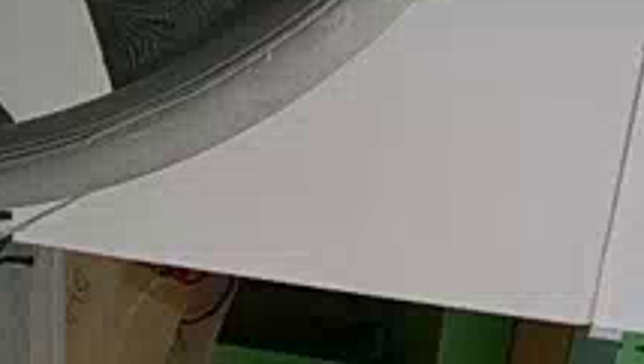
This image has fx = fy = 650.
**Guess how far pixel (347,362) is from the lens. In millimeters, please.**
About 1238 mm.

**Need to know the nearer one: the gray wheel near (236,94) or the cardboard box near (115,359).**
The gray wheel.

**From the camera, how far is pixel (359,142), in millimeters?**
About 402 mm.

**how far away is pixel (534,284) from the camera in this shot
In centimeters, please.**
About 41.2 cm.

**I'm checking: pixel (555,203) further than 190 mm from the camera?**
Yep.

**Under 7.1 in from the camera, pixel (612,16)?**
Nope.

